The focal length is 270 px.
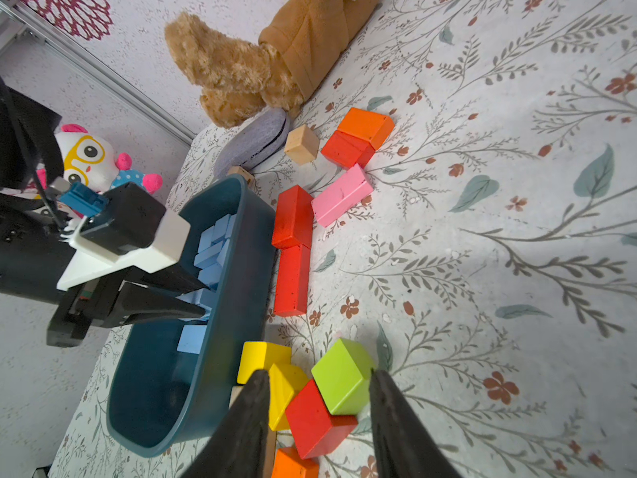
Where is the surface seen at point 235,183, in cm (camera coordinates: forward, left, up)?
(30.2, 9.3, 5.9)

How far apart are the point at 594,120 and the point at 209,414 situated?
0.320 meters

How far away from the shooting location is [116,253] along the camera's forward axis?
0.168m

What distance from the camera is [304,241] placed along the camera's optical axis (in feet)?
0.869

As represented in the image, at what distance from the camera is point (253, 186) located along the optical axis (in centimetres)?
40.3

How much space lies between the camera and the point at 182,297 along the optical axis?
26.3 cm

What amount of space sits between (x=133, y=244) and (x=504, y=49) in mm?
311

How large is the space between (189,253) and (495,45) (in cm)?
39.5

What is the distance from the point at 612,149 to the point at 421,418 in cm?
18.1

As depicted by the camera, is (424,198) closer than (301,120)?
Yes

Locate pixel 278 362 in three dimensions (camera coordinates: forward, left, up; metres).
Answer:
(0.222, 0.033, -0.094)

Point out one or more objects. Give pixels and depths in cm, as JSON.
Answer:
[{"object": "red cube", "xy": [319, 417], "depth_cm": 16.6}, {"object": "lime cube", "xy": [343, 377], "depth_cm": 16.7}]

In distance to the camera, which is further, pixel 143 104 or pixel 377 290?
pixel 143 104

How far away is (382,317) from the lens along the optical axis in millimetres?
197

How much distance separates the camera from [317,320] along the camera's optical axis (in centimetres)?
23.2

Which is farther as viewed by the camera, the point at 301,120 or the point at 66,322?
the point at 301,120

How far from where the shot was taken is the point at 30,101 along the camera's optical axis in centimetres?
17.3

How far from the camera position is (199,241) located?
14.70 inches
